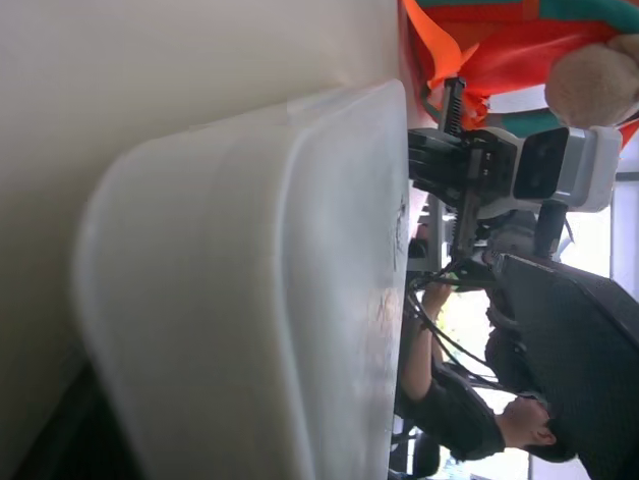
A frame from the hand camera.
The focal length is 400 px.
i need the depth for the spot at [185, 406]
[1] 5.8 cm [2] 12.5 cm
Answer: 1
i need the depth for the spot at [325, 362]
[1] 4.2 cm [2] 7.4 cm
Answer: 2
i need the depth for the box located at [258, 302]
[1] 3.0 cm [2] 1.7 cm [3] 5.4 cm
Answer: 3
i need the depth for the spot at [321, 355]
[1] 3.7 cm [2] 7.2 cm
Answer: 2
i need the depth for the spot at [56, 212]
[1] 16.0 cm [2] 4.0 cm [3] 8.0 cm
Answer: 3
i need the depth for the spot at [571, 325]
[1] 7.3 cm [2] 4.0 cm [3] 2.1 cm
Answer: 1
